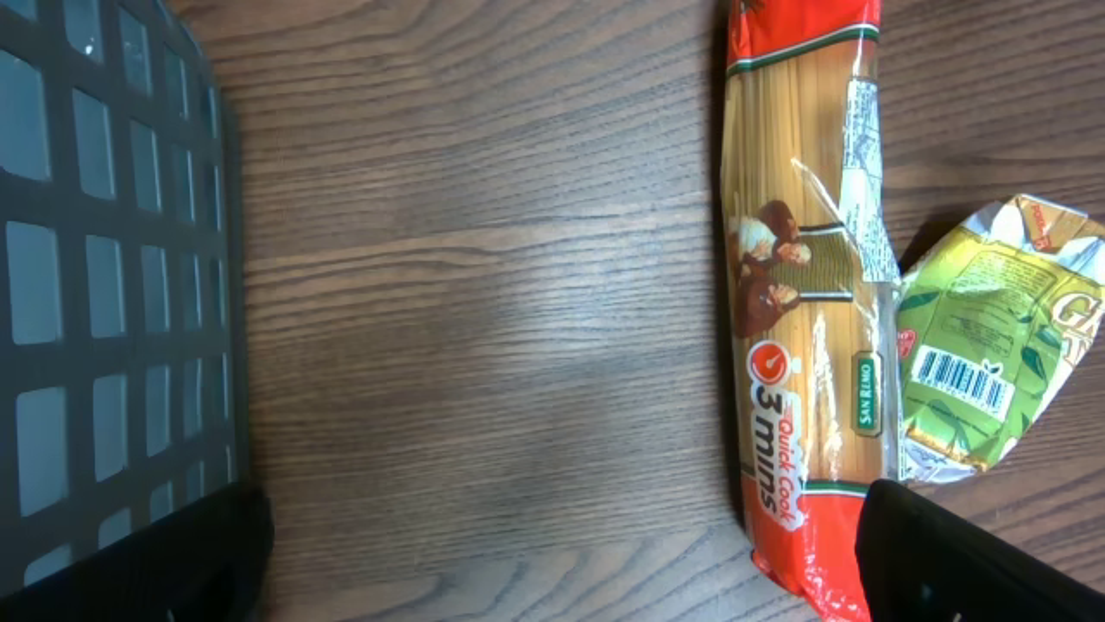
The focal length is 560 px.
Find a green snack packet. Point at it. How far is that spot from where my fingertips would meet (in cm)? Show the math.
Where the fingertips would meet: at (548, 511), depth ≈ 9.5 cm
Green snack packet: at (1003, 292), depth ≈ 23.8 cm
Ahead = object depth − fingertip depth = 23.8 − 9.5 = 14.3 cm
Right of the fingertips ≈ 19.3 cm
Down from the fingertips ≈ -4.2 cm
Distance = √(ahead² + right² + down²) = √(14.3² + 19.3² + (-4.2)²) = 24.4 cm
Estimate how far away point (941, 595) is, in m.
0.070
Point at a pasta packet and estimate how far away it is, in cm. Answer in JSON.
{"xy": [812, 261], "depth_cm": 22.3}
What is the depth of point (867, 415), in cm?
21.4
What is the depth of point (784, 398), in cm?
22.6
